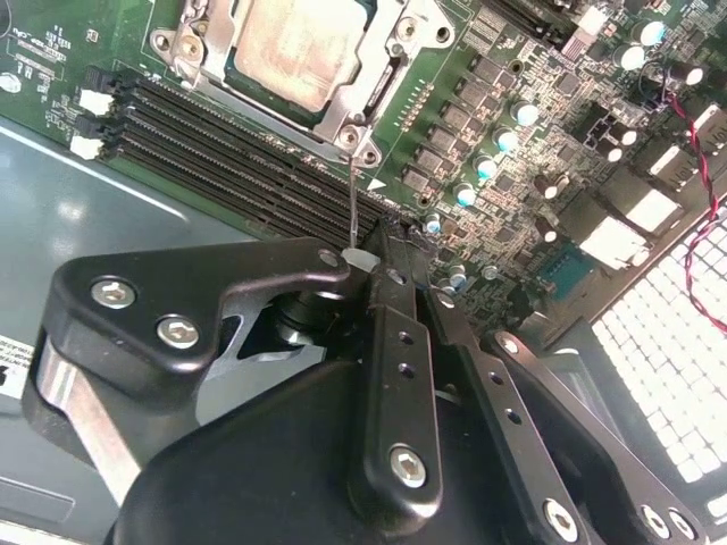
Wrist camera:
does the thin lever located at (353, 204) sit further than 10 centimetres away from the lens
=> yes
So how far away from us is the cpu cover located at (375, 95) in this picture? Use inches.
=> Approximately 7.0 inches.
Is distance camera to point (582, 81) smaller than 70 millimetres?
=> no
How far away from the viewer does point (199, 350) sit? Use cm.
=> 6.8 centimetres, roughly.
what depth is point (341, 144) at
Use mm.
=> Around 189 millimetres.
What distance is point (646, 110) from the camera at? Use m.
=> 0.172 metres.
